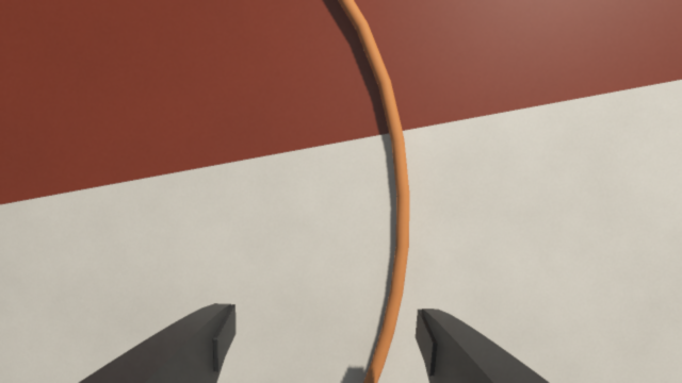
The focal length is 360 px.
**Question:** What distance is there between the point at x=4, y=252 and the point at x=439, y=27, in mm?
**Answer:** Just about 244 millimetres.

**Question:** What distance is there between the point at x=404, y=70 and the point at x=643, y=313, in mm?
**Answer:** Just about 151 millimetres.

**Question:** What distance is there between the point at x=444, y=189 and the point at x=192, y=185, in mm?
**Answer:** Just about 121 millimetres.

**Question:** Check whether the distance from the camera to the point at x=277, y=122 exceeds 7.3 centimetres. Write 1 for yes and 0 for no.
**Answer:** 1

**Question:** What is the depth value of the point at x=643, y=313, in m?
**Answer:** 0.157 metres or so.

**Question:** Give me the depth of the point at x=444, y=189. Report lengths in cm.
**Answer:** The camera is 16.4 centimetres from the point at x=444, y=189.

